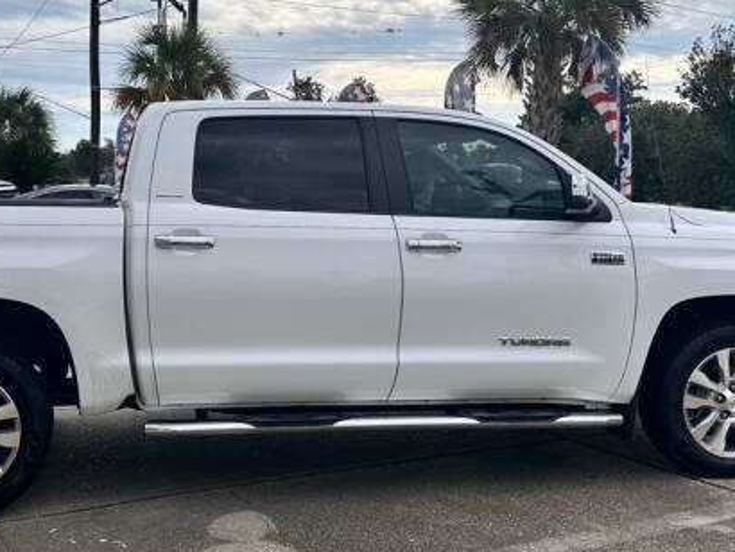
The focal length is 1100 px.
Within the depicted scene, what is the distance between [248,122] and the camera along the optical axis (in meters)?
5.51

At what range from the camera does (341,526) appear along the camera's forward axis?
16.8 ft

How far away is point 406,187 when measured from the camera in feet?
18.2

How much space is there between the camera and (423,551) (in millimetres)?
4837

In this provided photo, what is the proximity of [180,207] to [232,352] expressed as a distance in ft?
2.43

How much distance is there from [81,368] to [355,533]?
4.82 ft

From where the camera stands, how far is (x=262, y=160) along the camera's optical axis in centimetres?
545

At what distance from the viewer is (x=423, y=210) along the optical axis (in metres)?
5.55

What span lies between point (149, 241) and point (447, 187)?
154 centimetres

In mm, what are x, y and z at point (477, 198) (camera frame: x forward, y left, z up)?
(5660, -554, 399)

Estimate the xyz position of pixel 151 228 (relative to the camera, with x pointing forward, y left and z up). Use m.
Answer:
(5.14, 1.02, 0.22)

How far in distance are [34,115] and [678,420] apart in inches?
1407

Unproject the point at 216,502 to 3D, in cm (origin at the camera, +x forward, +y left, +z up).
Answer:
(546, 75, -112)

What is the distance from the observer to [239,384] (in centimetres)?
528

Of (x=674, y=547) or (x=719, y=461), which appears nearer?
(x=674, y=547)

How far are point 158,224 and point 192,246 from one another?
0.20m

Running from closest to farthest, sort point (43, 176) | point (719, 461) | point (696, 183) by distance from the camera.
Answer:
point (719, 461), point (43, 176), point (696, 183)

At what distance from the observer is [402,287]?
213 inches

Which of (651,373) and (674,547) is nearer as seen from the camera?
(674,547)

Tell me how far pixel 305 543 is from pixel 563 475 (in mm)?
1829

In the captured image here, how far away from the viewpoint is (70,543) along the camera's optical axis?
4806 mm

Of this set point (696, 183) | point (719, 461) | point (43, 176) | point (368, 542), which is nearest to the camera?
point (368, 542)
